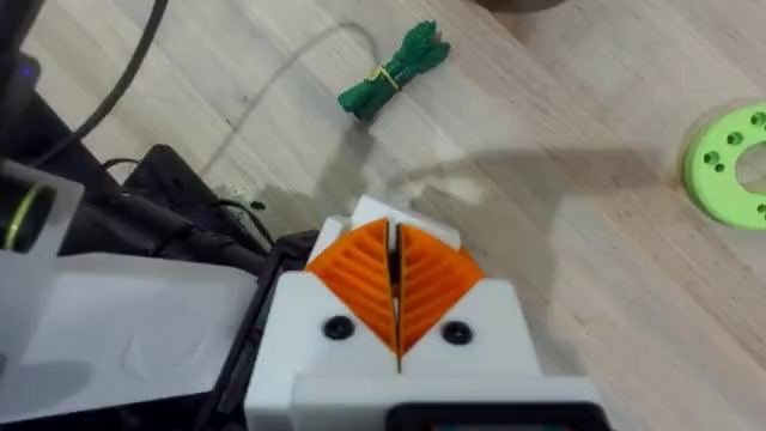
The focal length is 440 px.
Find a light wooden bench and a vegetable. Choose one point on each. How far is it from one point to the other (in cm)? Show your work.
Light wooden bench: pixel (622, 301), depth ≈ 35.2 cm
Vegetable: pixel (391, 72), depth ≈ 35.4 cm
Gap across the image ≈ 26.2 cm
Depth gap = 35.4 - 35.2 = 0.2 cm
Distance = √(gap across the image² + depth gap²) = √(26.2² + 0.2²) = 26.2 cm
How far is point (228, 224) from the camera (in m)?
0.40
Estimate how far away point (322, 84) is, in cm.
38.7
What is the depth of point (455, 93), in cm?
36.3
